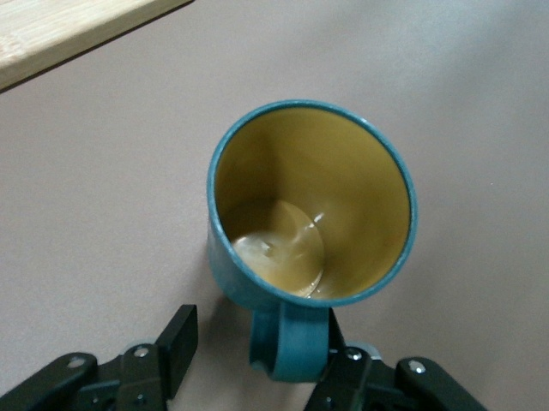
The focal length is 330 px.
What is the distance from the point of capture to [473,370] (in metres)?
0.211

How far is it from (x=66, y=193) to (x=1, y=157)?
43 millimetres

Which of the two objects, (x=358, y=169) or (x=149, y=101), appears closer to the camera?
(x=358, y=169)

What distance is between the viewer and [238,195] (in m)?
0.182

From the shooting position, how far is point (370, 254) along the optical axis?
0.493ft

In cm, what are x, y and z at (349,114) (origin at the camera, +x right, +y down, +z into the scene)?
(2.9, -3.8, 13.2)

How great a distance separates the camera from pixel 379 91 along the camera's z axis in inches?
11.01

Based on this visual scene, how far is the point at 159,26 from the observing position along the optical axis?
253 millimetres

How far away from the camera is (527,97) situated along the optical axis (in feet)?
1.048

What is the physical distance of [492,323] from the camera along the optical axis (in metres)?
0.226

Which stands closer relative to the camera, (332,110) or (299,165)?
(332,110)

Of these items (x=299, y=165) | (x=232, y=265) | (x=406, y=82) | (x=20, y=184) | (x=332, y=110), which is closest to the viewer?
(x=232, y=265)

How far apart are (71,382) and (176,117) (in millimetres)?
174

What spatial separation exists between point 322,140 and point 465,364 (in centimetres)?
17.6

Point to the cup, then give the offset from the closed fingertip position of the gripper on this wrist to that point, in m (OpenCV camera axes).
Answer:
[310, 205], offset (0.029, -0.064, 0.027)

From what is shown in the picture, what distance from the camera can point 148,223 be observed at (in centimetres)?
19.9

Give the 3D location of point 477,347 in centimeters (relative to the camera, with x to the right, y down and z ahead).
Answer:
(13.2, 9.1, 21.7)

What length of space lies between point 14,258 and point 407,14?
37.7cm
